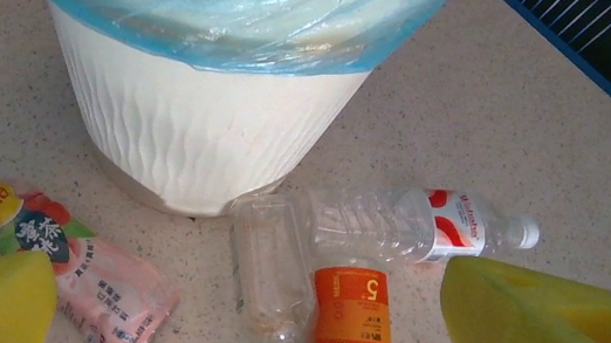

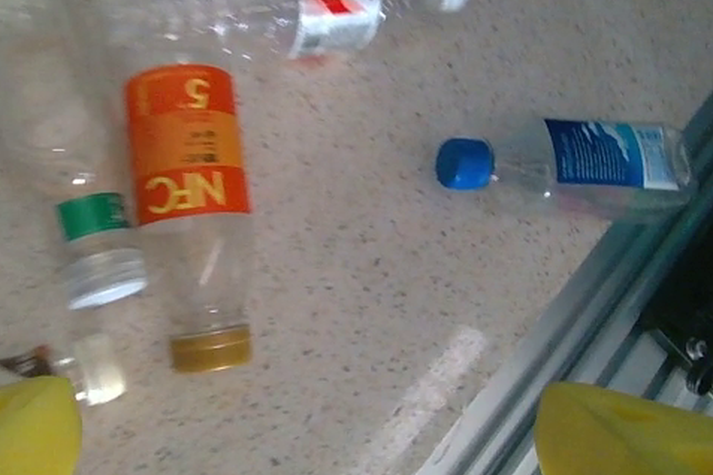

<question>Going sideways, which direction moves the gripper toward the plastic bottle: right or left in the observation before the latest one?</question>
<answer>left</answer>
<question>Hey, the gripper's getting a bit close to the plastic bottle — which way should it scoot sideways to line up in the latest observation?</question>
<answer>right</answer>
